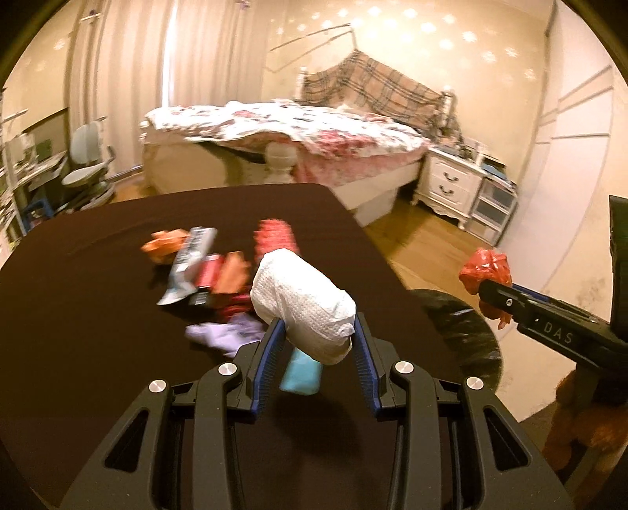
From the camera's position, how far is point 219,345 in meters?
0.16

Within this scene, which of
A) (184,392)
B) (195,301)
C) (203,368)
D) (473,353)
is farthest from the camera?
(473,353)

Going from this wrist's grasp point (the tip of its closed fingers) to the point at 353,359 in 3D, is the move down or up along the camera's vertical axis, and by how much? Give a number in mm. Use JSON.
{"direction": "down", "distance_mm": 46}

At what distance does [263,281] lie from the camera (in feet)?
0.42

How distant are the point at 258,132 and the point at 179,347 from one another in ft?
1.97

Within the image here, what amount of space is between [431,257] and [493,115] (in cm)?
158.5

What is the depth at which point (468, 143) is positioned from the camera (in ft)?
5.58

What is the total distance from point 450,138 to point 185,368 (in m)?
2.40

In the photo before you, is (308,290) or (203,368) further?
(203,368)

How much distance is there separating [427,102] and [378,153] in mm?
1396

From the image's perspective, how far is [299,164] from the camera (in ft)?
2.19

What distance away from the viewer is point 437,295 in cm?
44.1

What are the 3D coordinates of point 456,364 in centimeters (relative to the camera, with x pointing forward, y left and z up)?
(18.9, -13.6, -9.7)

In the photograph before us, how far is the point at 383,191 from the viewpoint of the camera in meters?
1.42

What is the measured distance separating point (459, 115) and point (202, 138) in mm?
2189

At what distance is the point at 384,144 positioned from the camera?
1.08m

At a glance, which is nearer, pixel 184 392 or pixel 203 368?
pixel 184 392

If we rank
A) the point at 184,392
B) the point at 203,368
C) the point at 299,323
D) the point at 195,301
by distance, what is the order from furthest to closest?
the point at 195,301, the point at 203,368, the point at 299,323, the point at 184,392

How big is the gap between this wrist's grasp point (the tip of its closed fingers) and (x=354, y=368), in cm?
8.1

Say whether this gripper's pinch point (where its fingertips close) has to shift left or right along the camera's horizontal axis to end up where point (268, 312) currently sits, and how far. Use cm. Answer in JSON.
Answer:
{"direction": "left", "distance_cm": 2.5}

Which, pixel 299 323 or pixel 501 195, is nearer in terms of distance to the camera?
pixel 299 323

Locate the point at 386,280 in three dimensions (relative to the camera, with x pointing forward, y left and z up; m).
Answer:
(0.272, -0.082, -0.019)

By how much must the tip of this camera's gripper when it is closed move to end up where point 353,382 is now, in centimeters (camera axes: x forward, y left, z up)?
(4.4, -3.0, -6.0)

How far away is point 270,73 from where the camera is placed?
2.60m

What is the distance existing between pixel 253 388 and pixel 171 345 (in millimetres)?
153

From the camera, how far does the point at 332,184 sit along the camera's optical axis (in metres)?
0.93

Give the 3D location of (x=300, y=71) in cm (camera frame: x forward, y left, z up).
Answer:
(236.0, 19.3, 247.7)
